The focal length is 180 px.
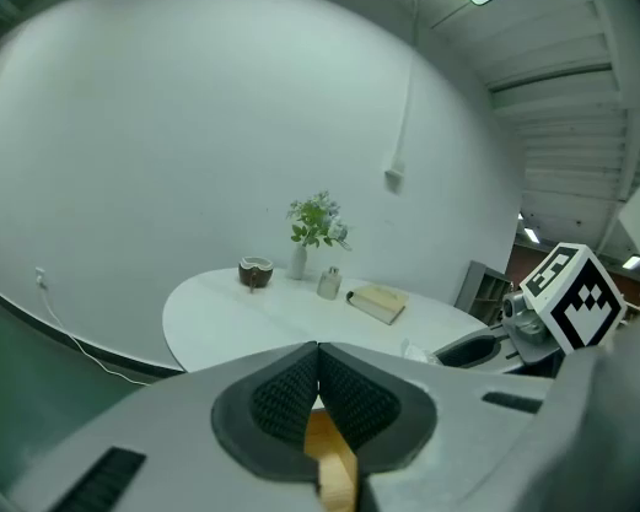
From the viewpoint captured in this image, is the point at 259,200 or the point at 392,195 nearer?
the point at 259,200

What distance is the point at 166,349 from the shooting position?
69.0 centimetres

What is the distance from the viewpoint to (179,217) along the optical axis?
1.952 ft

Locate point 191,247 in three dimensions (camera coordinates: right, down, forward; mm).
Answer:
(-504, -33, 635)

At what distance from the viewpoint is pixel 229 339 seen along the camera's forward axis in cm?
28.4

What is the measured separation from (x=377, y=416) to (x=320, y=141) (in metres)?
0.836

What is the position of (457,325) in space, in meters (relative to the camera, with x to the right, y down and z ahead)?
(0.547, 0.279, 0.618)

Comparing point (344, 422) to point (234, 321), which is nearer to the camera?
point (344, 422)

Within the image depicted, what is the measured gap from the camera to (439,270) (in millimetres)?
1135

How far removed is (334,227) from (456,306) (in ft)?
4.625

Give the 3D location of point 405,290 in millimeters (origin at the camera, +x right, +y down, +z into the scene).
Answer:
(522, 209, 1062)

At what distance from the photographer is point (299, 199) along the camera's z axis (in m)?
0.730

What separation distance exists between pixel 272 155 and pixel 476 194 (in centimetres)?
143.2

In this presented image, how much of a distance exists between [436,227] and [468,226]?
0.402 metres

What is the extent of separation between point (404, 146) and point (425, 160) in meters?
0.168

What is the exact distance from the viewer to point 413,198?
0.920m

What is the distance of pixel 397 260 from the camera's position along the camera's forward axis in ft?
3.214

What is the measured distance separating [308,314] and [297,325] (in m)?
0.064

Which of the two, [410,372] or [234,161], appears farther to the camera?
[234,161]

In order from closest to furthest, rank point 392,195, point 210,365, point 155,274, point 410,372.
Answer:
point 410,372 < point 210,365 < point 155,274 < point 392,195

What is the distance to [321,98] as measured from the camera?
25.51 inches

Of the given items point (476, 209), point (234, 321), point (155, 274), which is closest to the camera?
point (234, 321)

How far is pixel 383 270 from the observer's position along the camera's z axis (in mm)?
963
